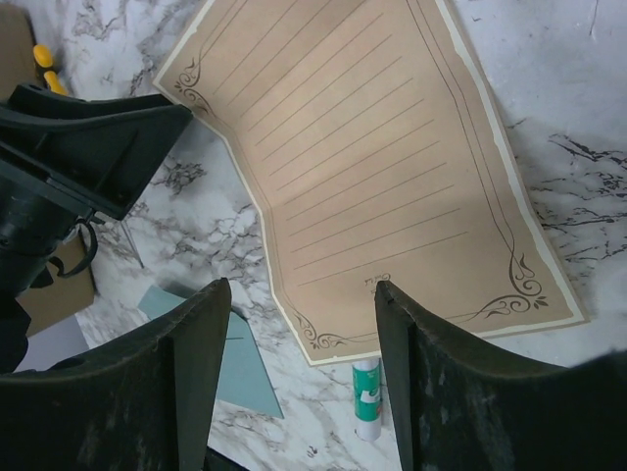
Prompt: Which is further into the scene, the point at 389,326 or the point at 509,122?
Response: the point at 509,122

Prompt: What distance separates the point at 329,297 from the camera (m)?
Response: 0.282 metres

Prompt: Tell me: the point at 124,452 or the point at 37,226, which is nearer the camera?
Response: the point at 124,452

